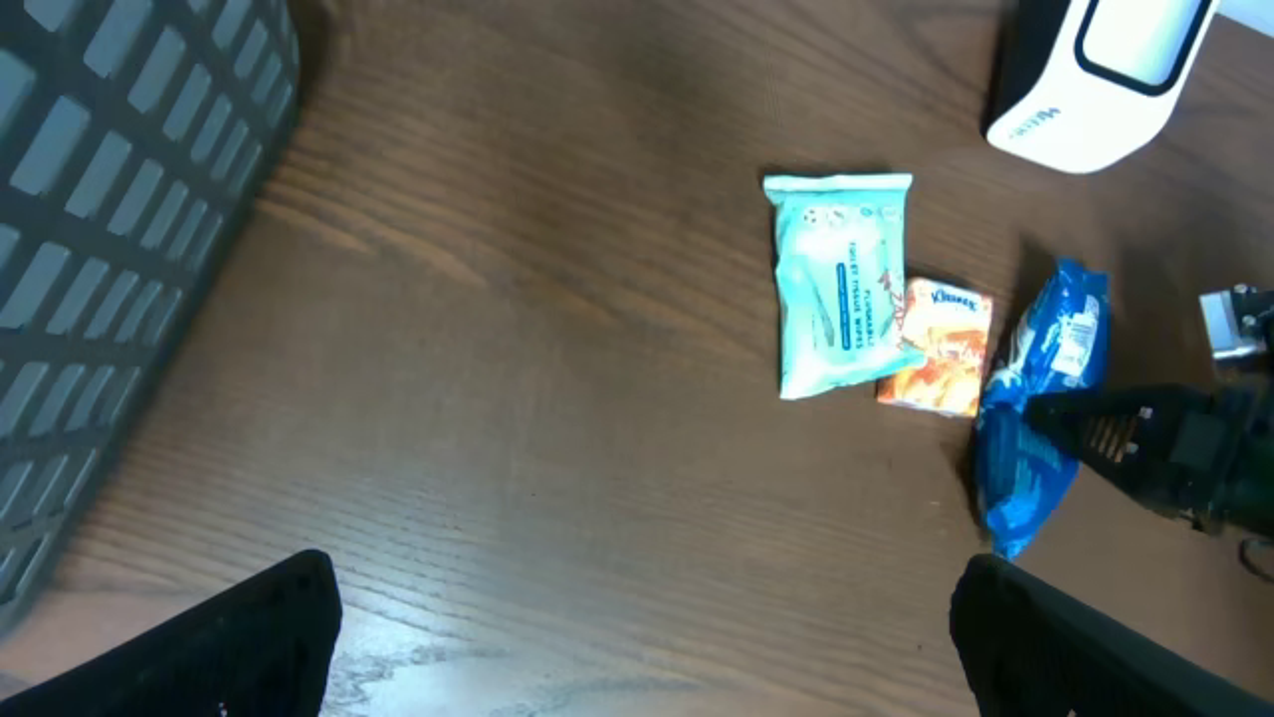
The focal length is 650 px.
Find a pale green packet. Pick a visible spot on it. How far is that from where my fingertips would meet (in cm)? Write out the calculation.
Where the fingertips would meet: pixel (636, 588), depth ≈ 9.5 cm
Pale green packet: pixel (839, 222), depth ≈ 36.8 cm
Ahead = object depth - fingertip depth = 36.8 - 9.5 = 27.3 cm
Right of the fingertips ≈ 11.3 cm
Down from the fingertips ≈ -11.2 cm
Total distance = sqrt(ahead^2 + right^2 + down^2) = sqrt(27.3^2 + 11.3^2 + (-11.2)^2) = 31.6 cm
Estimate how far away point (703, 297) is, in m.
0.38
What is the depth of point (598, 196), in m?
0.37
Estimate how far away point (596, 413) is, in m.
0.36
